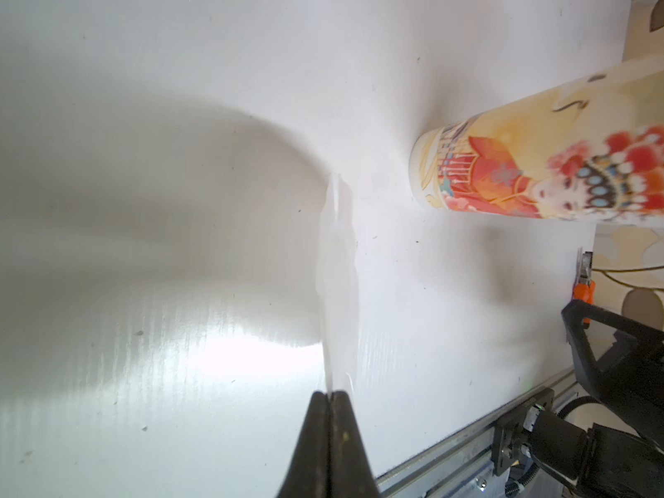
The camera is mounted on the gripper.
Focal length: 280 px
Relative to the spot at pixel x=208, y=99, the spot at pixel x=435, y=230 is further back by 115 mm.
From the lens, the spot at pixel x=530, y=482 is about 419 mm away.
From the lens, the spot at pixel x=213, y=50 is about 129 mm away.
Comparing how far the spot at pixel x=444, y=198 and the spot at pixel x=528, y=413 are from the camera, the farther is the spot at pixel x=528, y=413.
